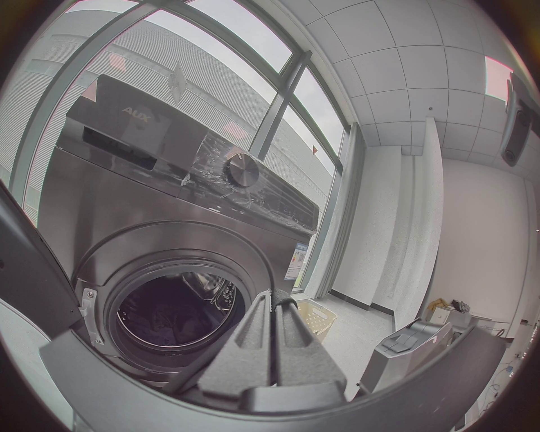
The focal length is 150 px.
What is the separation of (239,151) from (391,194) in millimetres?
2643

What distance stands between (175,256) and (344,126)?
2.801 m

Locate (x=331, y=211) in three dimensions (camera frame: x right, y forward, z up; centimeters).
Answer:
(87.9, 197.5, 5.0)

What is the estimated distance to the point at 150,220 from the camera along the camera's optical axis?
167 mm

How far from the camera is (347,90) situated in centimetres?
144.1

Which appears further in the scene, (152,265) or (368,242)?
(368,242)

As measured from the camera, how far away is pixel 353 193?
2.075 metres

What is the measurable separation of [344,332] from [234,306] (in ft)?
4.604

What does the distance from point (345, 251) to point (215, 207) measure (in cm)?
251.0

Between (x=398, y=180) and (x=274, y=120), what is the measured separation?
88.65 inches

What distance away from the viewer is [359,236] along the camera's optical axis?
2135mm

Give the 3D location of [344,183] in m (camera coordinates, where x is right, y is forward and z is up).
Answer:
(1.063, 1.917, 0.455)

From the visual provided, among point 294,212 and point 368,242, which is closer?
point 294,212

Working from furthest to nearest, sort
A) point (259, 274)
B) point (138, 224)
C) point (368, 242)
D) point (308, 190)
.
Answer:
point (368, 242)
point (308, 190)
point (259, 274)
point (138, 224)

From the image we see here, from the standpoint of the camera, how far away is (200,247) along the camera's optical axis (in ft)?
0.746

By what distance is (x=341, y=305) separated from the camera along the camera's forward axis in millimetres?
1812

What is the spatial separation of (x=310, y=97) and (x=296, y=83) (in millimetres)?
363

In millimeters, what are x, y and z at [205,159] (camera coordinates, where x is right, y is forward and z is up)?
(-95, 198, 83)

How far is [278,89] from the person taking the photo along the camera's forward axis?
1109 millimetres

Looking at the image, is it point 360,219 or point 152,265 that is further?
point 360,219

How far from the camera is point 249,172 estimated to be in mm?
245

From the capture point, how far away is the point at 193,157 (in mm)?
186

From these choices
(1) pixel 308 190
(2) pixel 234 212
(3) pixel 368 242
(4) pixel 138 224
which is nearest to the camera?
(4) pixel 138 224
